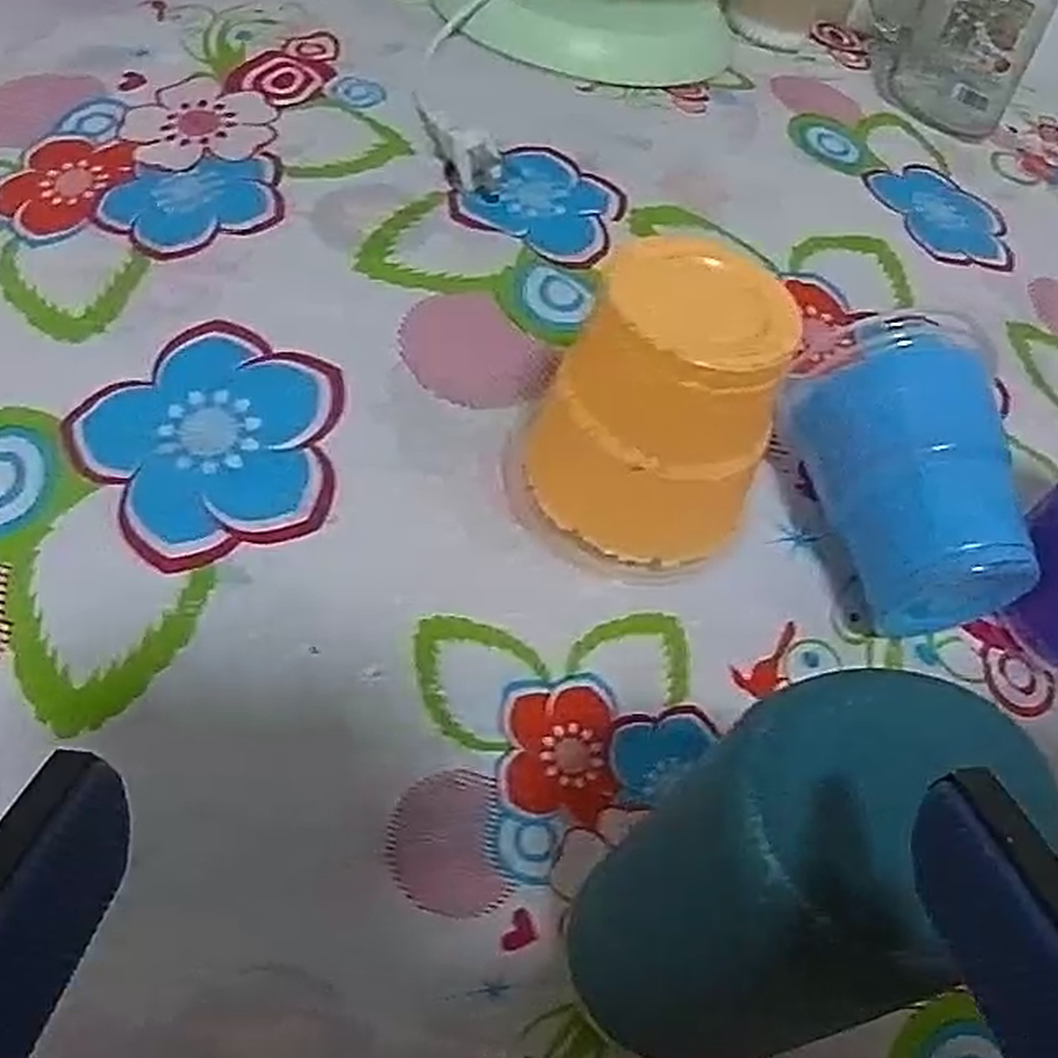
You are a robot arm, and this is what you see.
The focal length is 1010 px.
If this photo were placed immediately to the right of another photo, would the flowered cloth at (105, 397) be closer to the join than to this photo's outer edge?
yes
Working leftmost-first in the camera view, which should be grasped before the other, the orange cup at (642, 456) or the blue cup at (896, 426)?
the orange cup
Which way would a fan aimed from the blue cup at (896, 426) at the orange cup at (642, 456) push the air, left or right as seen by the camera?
left
